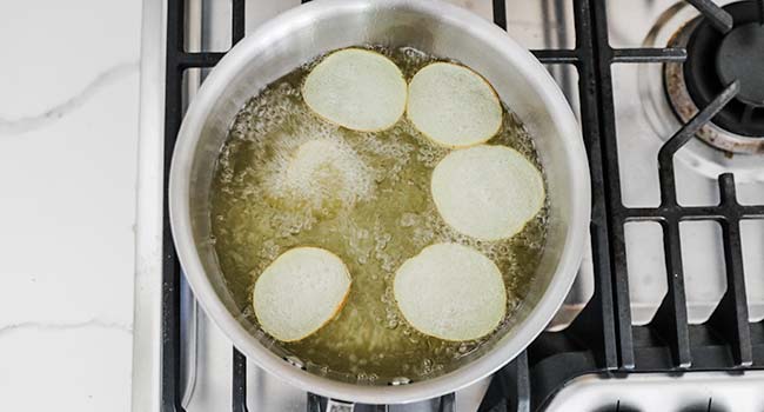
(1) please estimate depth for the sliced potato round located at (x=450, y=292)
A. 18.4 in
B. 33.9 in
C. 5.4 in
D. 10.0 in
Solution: B
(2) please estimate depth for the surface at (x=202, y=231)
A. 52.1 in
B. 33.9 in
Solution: B
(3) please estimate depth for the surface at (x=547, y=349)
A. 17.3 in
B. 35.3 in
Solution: B
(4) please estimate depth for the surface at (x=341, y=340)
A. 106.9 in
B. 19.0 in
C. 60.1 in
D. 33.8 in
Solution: D
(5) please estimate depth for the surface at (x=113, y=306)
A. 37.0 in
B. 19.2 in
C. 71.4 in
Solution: A
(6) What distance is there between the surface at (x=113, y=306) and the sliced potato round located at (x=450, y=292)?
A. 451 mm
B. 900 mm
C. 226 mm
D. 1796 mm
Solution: C
